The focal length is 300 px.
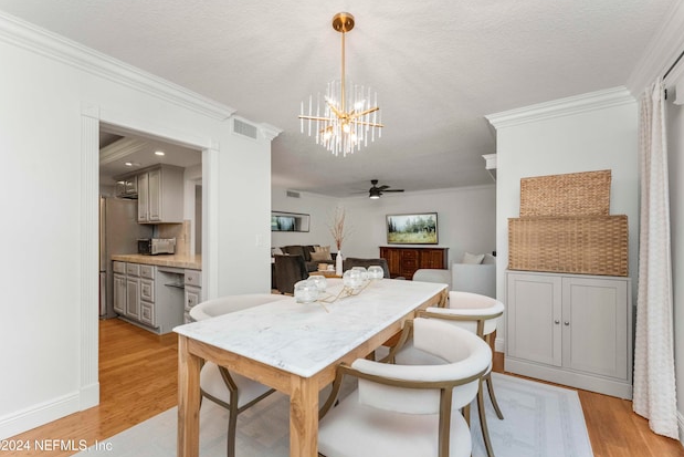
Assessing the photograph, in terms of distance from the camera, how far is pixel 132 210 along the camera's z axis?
469 centimetres

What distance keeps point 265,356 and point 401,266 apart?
7.33 meters

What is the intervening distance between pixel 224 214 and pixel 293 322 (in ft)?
6.10

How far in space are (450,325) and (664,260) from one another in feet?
5.43

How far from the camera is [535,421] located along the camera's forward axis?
76.2 inches

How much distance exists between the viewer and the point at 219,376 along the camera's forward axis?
5.02 ft

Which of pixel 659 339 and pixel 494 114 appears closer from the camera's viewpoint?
pixel 659 339

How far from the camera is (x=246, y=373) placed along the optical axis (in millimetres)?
1084

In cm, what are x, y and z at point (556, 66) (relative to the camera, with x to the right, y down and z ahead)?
(151, -114, 210)

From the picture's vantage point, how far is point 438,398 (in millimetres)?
926

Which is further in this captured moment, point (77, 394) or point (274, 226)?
point (274, 226)

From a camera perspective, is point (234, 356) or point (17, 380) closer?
point (234, 356)

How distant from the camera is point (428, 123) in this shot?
319 cm

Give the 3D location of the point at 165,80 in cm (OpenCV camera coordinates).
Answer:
(-138, -115, 234)

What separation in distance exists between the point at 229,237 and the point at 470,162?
396 cm

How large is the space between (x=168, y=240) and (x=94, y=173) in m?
2.73

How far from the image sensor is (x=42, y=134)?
1.87 m

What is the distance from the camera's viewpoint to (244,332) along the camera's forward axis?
1.23 metres

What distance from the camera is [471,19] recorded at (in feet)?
5.37

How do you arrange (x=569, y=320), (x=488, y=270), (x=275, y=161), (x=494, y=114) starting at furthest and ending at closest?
(x=275, y=161), (x=488, y=270), (x=494, y=114), (x=569, y=320)

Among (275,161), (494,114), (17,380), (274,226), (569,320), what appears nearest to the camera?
(17,380)

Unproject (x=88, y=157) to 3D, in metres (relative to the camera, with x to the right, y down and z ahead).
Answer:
(-1.73, -0.48, 2.05)

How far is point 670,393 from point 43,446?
3703 millimetres
